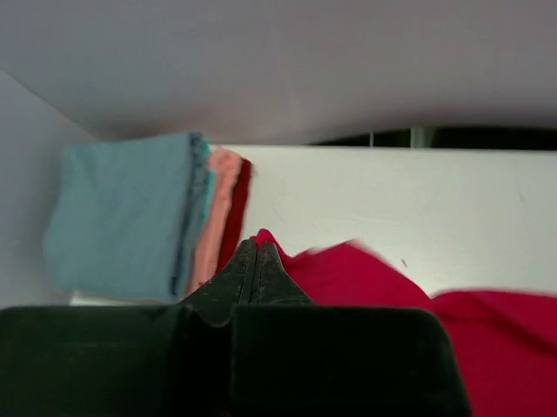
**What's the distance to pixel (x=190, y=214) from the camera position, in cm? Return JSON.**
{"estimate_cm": 44}

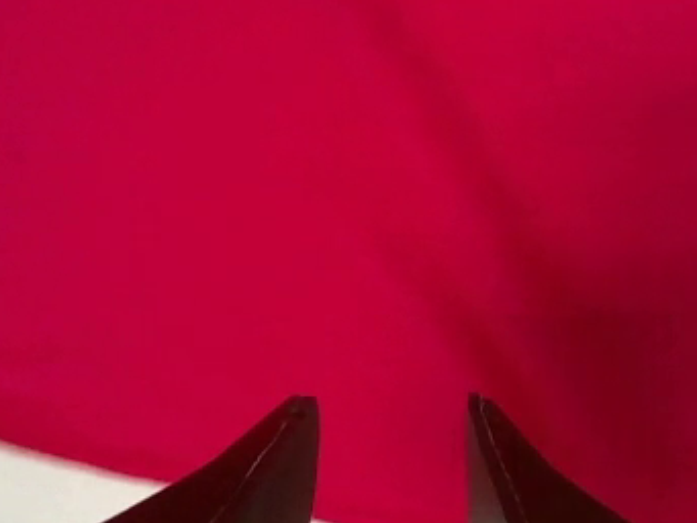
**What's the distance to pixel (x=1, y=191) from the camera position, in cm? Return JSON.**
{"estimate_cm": 30}

